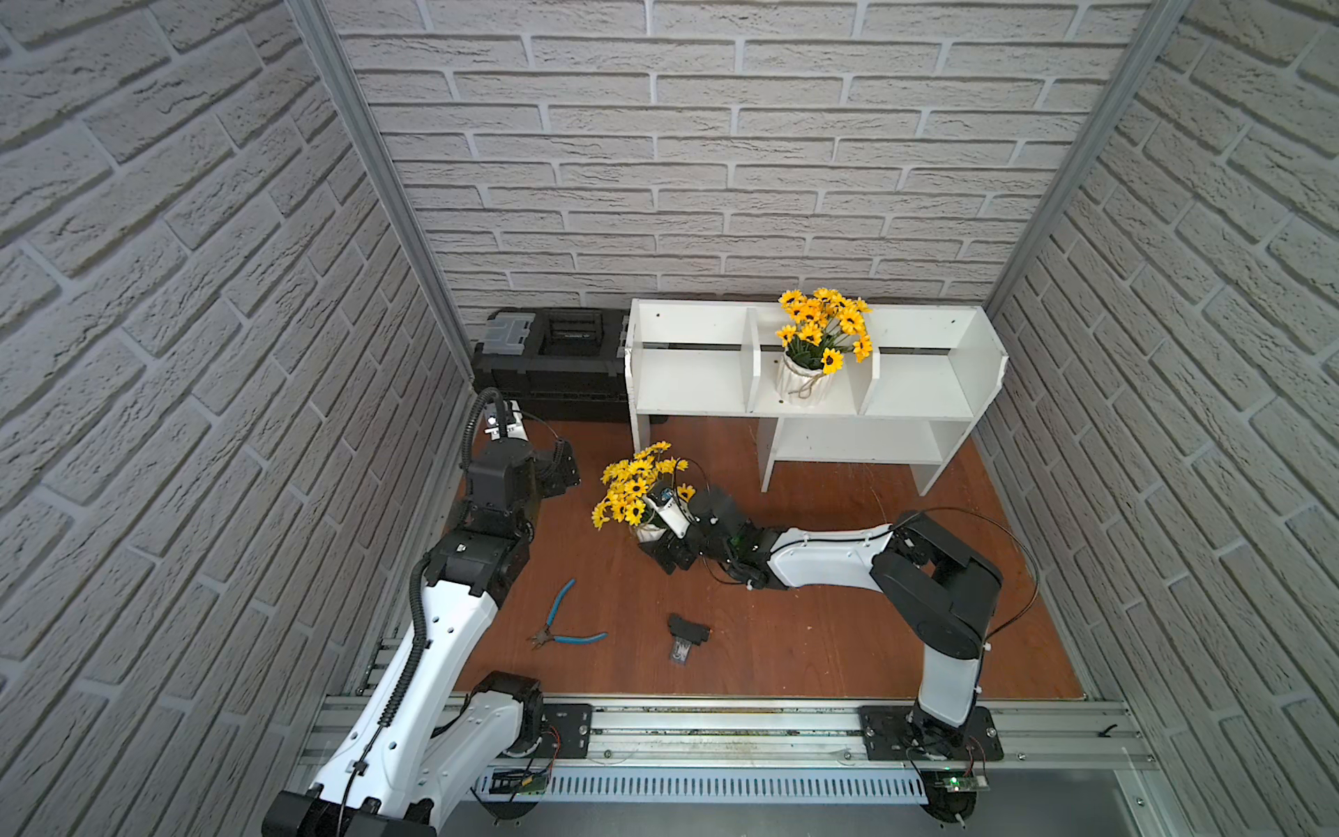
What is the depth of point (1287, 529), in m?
0.566
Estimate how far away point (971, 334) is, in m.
0.860
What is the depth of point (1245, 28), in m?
0.612
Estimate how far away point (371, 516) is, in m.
0.883
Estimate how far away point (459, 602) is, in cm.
48.2
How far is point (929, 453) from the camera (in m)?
0.944
